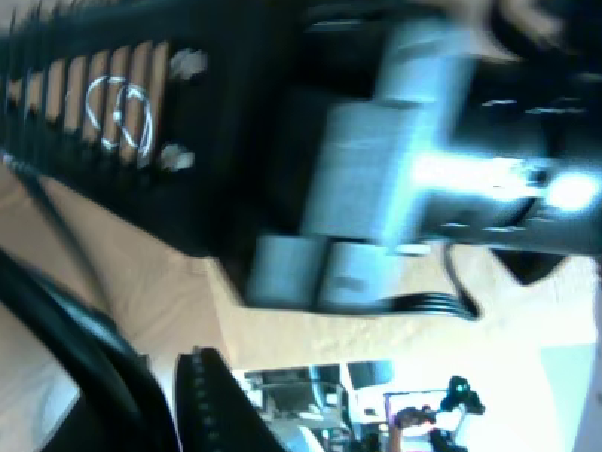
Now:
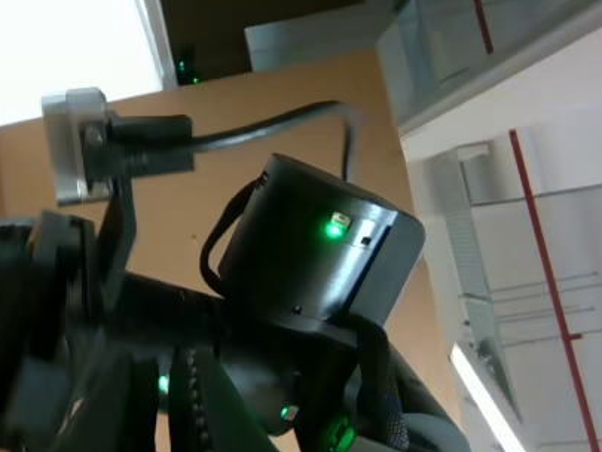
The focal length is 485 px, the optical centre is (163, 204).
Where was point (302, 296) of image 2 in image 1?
moved
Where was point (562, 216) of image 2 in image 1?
out of view
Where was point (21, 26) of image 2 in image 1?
out of view
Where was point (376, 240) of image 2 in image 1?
moved
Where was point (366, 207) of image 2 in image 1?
moved
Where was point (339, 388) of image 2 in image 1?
out of view
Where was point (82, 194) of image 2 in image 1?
moved
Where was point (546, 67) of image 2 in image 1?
out of view
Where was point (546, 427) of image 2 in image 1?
out of view
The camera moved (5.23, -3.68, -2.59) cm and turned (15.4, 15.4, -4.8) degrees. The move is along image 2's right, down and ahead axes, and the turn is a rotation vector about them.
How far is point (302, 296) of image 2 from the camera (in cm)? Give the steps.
Same point in image 1: it moved, so can't triangulate
Estimated depth ≈ 19.1 cm
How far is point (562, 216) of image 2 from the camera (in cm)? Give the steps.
Same point in image 1: out of view, so can't triangulate
Estimated depth ≈ 280.7 cm
